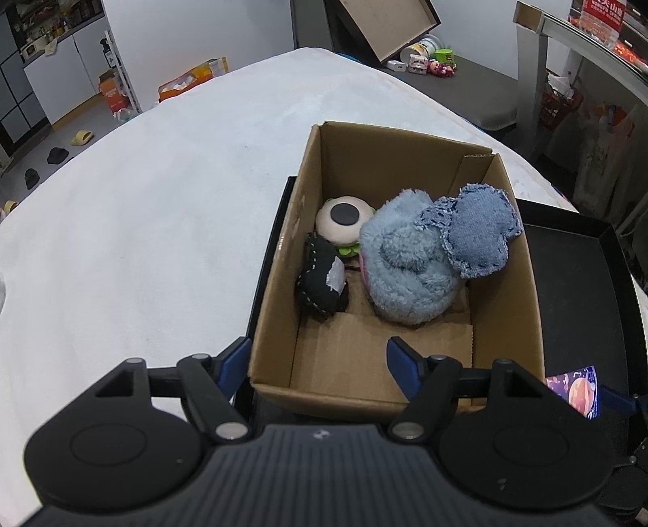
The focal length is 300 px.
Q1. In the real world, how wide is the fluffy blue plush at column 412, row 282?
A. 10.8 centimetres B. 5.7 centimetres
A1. B

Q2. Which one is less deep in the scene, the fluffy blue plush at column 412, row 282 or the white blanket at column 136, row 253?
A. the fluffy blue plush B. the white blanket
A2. A

